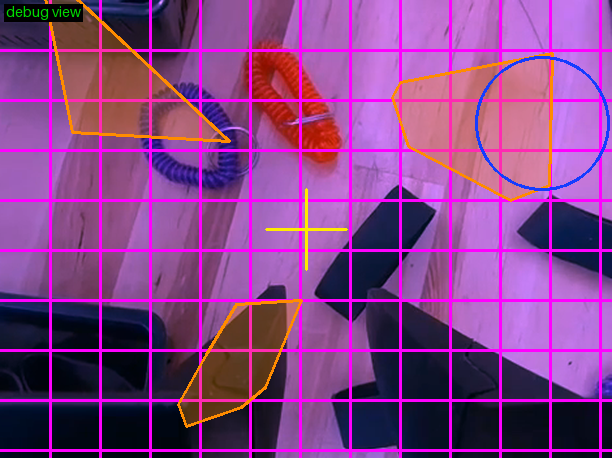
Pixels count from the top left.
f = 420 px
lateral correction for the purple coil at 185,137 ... left: 5.7 centimeters
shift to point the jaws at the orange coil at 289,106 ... left: 0.8 centimeters, up: 4.6 centimeters
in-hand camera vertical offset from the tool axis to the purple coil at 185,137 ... up: 3.2 centimeters
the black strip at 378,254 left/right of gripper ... right
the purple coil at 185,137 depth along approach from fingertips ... 10.4 centimeters
